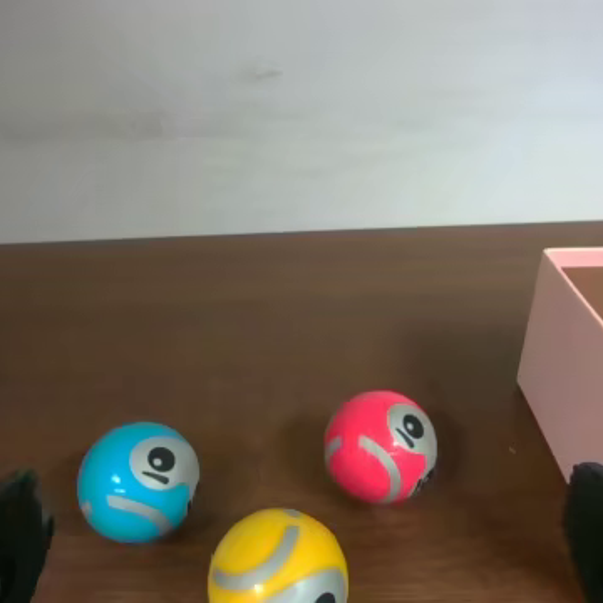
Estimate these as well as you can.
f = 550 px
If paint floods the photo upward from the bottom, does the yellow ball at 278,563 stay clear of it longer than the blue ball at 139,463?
No
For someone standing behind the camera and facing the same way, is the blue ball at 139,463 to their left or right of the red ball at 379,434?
Left
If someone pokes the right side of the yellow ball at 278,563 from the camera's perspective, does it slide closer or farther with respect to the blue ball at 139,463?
Closer
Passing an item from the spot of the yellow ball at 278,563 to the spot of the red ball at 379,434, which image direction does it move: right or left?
Right
